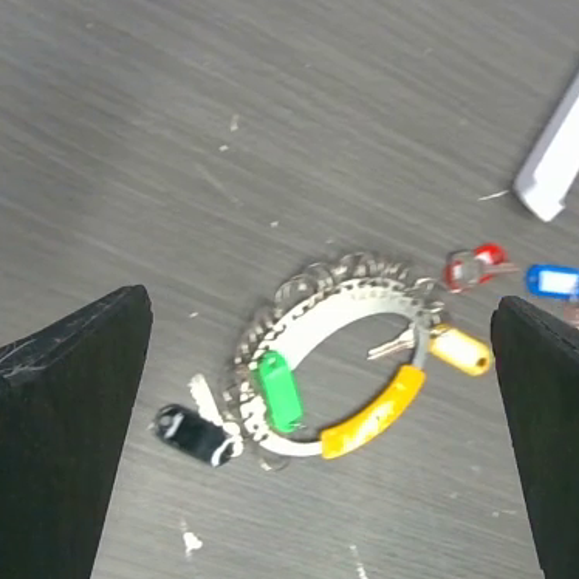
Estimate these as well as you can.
With zero at the image's left edge, would a horizontal ruler reading at the blue-tagged key @ x=550, y=280 exceed one at the yellow tag @ x=454, y=346?
Answer: Yes.
Suppose I rotate this shot 90° counterclockwise to make it portrait. Will the blue-tagged key @ x=550, y=280 sit lower or higher in the frame than the yellow tag @ x=454, y=346?
Answer: Higher.
